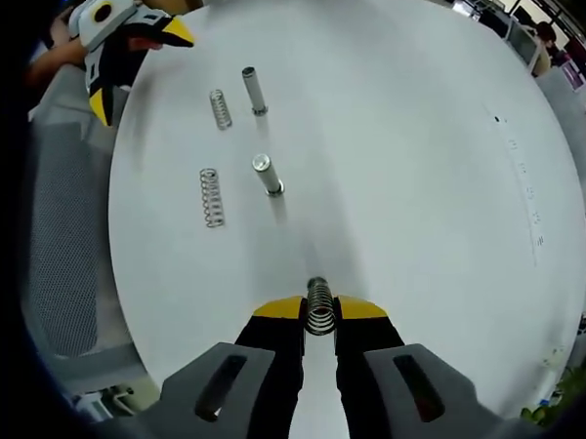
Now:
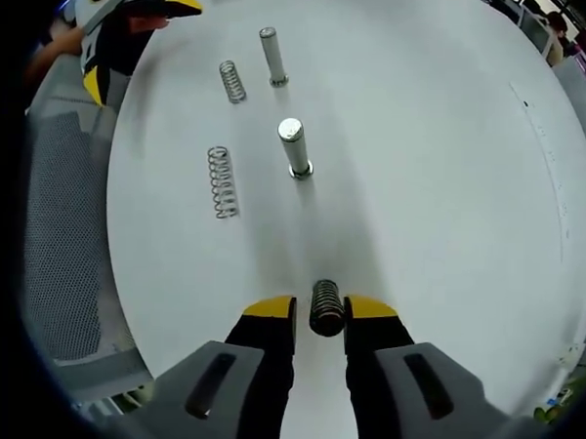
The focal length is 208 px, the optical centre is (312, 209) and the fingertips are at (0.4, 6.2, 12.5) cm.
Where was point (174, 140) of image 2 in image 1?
[170, 159]
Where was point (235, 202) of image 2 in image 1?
[222, 214]
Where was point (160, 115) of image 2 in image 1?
[157, 134]
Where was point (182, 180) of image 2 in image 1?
[177, 195]
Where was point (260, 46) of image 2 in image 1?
[243, 82]
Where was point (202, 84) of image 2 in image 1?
[194, 108]
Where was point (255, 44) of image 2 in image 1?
[239, 78]
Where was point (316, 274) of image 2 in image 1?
[303, 275]
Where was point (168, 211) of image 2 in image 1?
[165, 220]
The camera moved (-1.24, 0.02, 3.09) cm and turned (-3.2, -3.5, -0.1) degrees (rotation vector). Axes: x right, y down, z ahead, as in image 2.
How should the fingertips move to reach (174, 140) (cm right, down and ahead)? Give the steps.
Match in image 1: (170, 159)
Lens distortion: too large to triangulate
Depth ≈ 15.3 cm
Right of the camera ≈ -12.8 cm
Down from the camera ≈ -6.3 cm
Offset = (right, down, depth) − fingertips = (-12.8, -6.3, 15.3) − (0.4, 6.2, 12.5) = (-13.2, -12.5, 2.8) cm
Between the fingers? no
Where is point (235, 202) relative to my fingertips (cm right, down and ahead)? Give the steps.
Match in image 1: (222, 214)
Lens distortion: small
Without the rotation = (222, 214) rotated by (3.2, 3.5, 0.1) degrees = (237, 202)
Disparity in x = 237 − 235 = 2 px, too small to triangulate
Depth ≈ 14.2 cm
Right of the camera ≈ -5.6 cm
Down from the camera ≈ -0.5 cm
Offset = (right, down, depth) − fingertips = (-5.6, -0.5, 14.2) − (0.4, 6.2, 12.5) = (-6.0, -6.7, 1.7) cm
Between the fingers? no
